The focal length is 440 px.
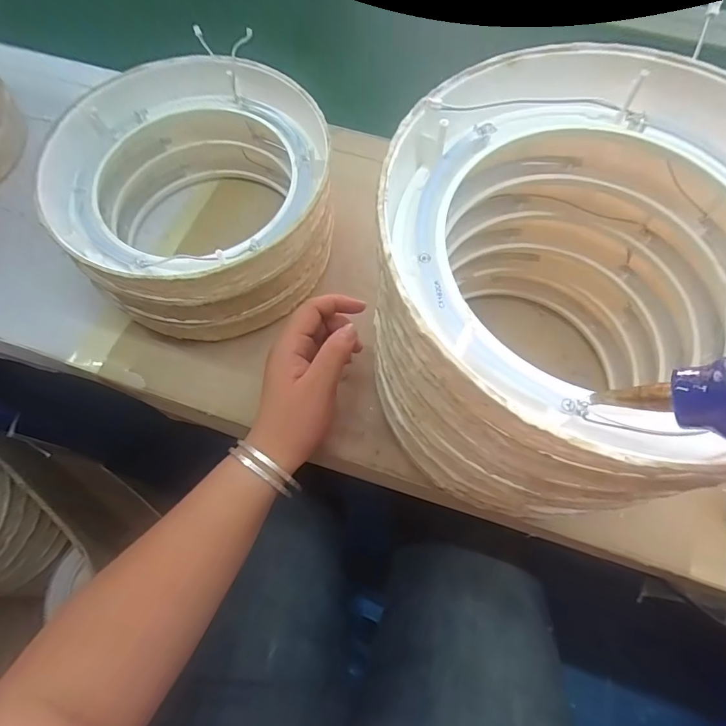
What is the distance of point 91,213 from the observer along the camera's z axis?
0.319m

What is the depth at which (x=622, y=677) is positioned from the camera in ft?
2.888

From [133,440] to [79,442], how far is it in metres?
0.146

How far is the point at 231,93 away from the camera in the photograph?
14.23 inches

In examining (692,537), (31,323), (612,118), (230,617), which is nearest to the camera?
(612,118)

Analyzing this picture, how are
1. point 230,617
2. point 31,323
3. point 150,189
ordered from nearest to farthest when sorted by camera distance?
point 230,617
point 150,189
point 31,323

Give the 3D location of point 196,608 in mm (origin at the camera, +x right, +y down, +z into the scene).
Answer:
(-103, 152, 272)

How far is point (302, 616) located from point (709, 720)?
89.0cm

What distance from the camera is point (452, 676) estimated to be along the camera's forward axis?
0.375 m

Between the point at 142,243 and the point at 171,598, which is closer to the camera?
the point at 171,598

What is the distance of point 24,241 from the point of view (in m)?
0.475

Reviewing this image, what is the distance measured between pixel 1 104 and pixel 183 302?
0.281 metres

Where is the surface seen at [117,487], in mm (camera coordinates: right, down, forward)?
(-355, 180, 637)

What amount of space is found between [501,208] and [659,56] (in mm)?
108

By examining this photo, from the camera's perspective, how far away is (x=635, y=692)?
86.3 cm

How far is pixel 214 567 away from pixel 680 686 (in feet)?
3.279

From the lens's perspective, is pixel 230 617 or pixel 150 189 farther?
pixel 150 189

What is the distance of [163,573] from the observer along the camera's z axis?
260 mm

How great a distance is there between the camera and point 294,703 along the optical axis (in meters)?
0.360

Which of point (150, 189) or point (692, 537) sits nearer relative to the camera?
point (692, 537)

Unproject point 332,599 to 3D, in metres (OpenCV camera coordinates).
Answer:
(-0.028, 0.220, 0.408)

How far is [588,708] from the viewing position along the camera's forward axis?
894 mm

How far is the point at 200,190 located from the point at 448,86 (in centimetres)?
28.0
